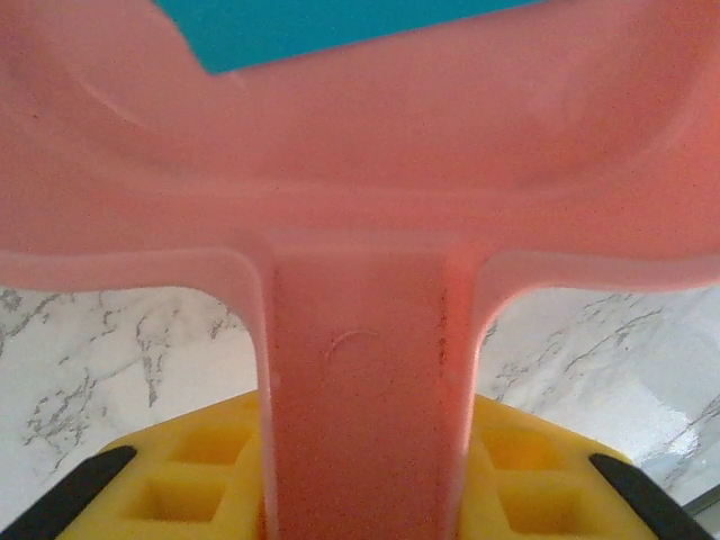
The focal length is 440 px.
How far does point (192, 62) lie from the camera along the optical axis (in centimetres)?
7.7

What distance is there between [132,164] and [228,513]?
0.189 feet

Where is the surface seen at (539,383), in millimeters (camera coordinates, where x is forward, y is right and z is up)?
(129, 53, -34)

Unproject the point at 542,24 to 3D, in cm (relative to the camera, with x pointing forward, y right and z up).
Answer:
(7.9, 3.3, 4.4)

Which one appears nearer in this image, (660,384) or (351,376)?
(351,376)

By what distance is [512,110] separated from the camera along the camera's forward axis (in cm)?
8.3

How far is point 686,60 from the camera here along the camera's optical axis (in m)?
0.074

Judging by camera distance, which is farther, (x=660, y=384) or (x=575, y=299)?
(x=660, y=384)

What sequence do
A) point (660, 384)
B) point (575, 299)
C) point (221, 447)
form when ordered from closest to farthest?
point (221, 447), point (575, 299), point (660, 384)

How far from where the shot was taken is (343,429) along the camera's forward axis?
0.184ft

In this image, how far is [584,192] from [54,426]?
0.137 metres

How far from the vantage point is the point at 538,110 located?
8.3 centimetres

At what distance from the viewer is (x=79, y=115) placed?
0.245ft

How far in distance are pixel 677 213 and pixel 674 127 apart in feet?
0.068

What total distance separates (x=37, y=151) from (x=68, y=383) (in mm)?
66

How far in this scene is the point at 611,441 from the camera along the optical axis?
148 mm

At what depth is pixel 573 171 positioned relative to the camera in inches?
3.06
